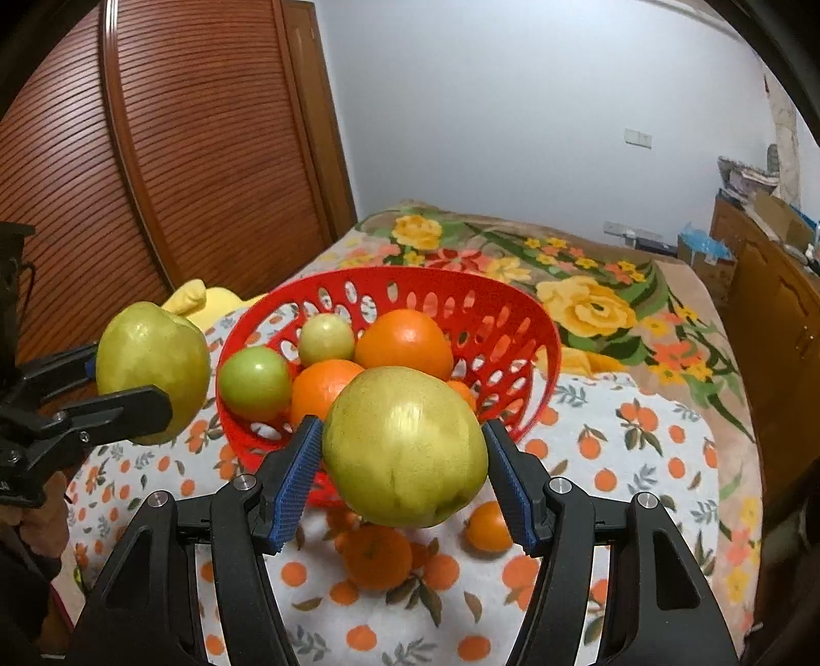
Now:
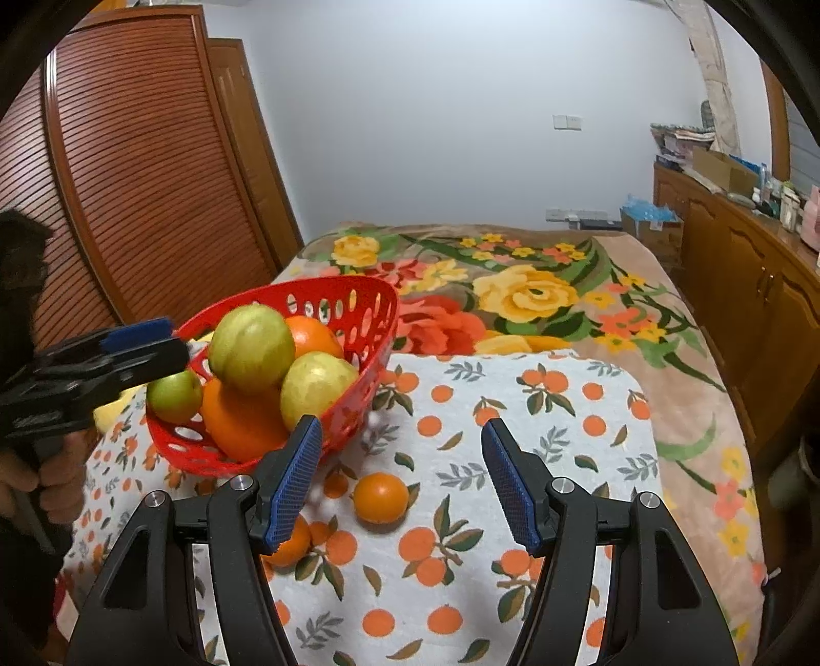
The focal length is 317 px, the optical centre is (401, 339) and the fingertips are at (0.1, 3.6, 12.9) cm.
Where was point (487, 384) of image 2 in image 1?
[590, 412]
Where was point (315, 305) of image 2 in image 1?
[419, 295]
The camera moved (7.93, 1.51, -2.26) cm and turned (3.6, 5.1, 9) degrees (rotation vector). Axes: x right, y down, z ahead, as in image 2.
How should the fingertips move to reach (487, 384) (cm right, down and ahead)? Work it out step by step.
In image 1: (590, 412)
Lens distortion: too large to triangulate
Depth by eye ≈ 27.5 cm
Right of the camera ≈ 7.8 cm
Down from the camera ≈ 4.0 cm
Offset = (right, down, depth) − fingertips = (7.8, 4.0, 27.5) − (0.1, 3.6, 12.9) = (7.7, 0.4, 14.6) cm
Would the fingertips close on that exact spot? no
